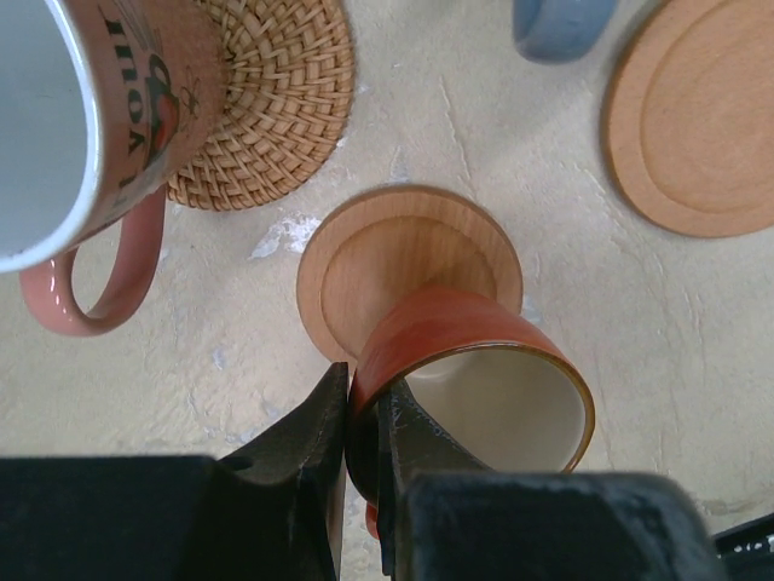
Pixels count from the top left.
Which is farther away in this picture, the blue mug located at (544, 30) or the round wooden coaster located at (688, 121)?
Probably the round wooden coaster.
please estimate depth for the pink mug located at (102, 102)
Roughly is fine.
Depth: 3 inches.
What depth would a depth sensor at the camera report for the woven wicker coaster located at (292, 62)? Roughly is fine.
6 inches, roughly.
